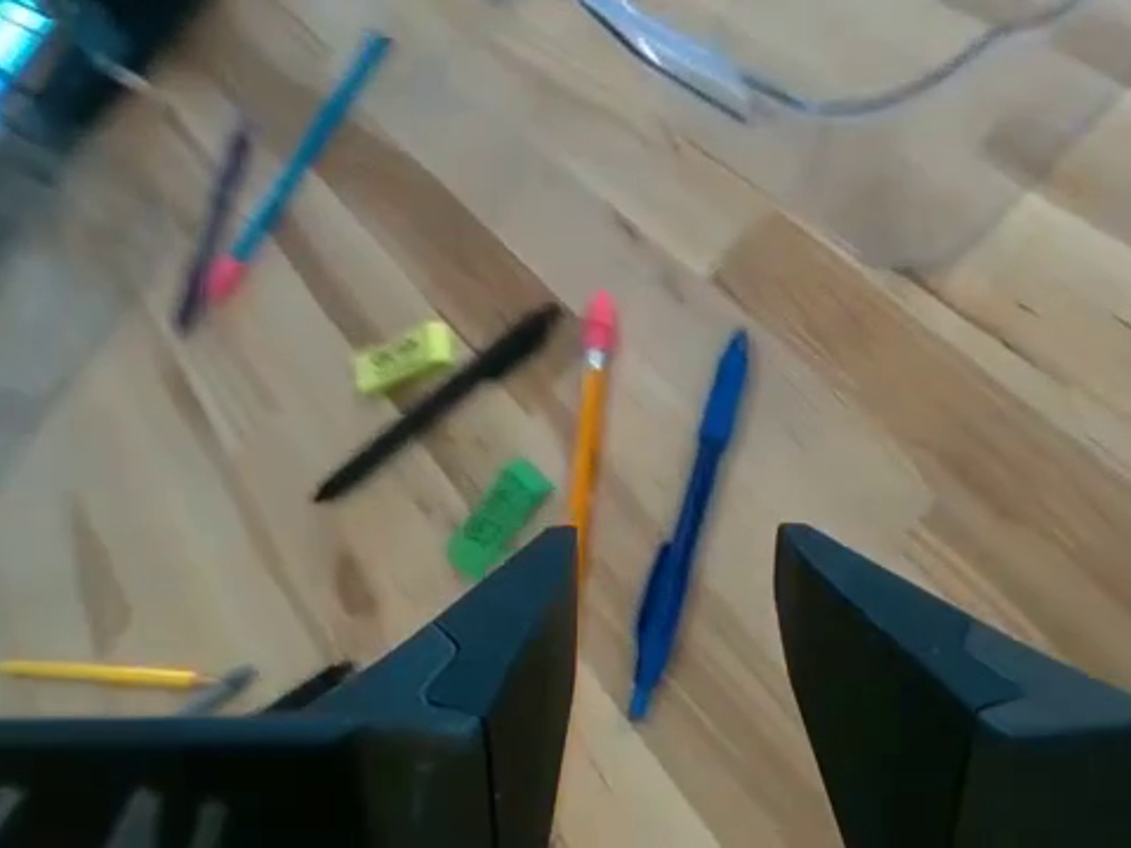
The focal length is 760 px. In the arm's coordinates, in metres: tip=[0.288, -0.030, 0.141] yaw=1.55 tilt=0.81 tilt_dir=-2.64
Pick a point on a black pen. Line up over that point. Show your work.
Black pen: at (434, 406)
Where the gripper would land: (872, 620)
Offset right in the image: about -0.172 m
Offset up in the image: about 0.094 m
Image right, in the arm's axes = (cos(yaw), sin(yaw)) = (cos(1.55), sin(1.55)) = (0.021, 1.000)
Image up, in the arm's axes = (-sin(yaw), cos(yaw)) = (-1.000, 0.021)
Move = offset right * image right + offset up * image up = -0.172 * (0.021, 1.000) + 0.094 * (-1.000, 0.021) = (-0.098, -0.170) m
Goal = tip + move = (0.288, -0.030) + (-0.098, -0.170) = (0.190, -0.200) m
Length of the move = sqrt((-0.098)^2 + (-0.170)^2) = 0.196 m
Lined up before the move (within 0.02 m)? 0.196 >= 0.02, so no
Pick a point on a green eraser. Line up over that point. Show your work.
Green eraser: at (498, 512)
Where the gripper would land: (872, 620)
Offset right in the image: about -0.138 m
Offset up in the image: about 0.045 m
Image right, in the arm's axes = (cos(yaw), sin(yaw)) = (cos(1.55), sin(1.55)) = (0.021, 1.000)
Image up, in the arm's axes = (-sin(yaw), cos(yaw)) = (-1.000, 0.021)
Move = offset right * image right + offset up * image up = -0.138 * (0.021, 1.000) + 0.045 * (-1.000, 0.021) = (-0.048, -0.137) m
Goal = tip + move = (0.288, -0.030) + (-0.048, -0.137) = (0.240, -0.167) m
Length of the move = sqrt((-0.048)^2 + (-0.137)^2) = 0.145 m
Lined up before the move (within 0.02 m)? 0.145 >= 0.02, so no
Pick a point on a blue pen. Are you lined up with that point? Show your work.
Blue pen: at (684, 531)
Where the gripper would land: (872, 620)
Offset right in the image: about -0.060 m
Offset up in the image: about 0.032 m
Image right, in the arm's axes = (cos(yaw), sin(yaw)) = (cos(1.55), sin(1.55)) = (0.021, 1.000)
Image up, in the arm's axes = (-sin(yaw), cos(yaw)) = (-1.000, 0.021)
Move = offset right * image right + offset up * image up = -0.060 * (0.021, 1.000) + 0.032 * (-1.000, 0.021) = (-0.033, -0.059) m
Goal = tip + move = (0.288, -0.030) + (-0.033, -0.059) = (0.255, -0.089) m
Length of the move = sqrt((-0.033)^2 + (-0.059)^2) = 0.068 m
Lined up (within 0.02 m)? 0.068 >= 0.02, so no
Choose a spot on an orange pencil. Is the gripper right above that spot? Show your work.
Orange pencil: at (587, 448)
Where the gripper would land: (872, 620)
Offset right in the image: about -0.098 m
Offset up in the image: about 0.067 m
Image right, in the arm's axes = (cos(yaw), sin(yaw)) = (cos(1.55), sin(1.55)) = (0.021, 1.000)
Image up, in the arm's axes = (-sin(yaw), cos(yaw)) = (-1.000, 0.021)
Move = offset right * image right + offset up * image up = -0.098 * (0.021, 1.000) + 0.067 * (-1.000, 0.021) = (-0.069, -0.097) m
Goal = tip + move = (0.288, -0.030) + (-0.069, -0.097) = (0.219, -0.127) m
Length of the move = sqrt((-0.069)^2 + (-0.097)^2) = 0.119 m
Lined up (within 0.02 m)? 0.119 >= 0.02, so no
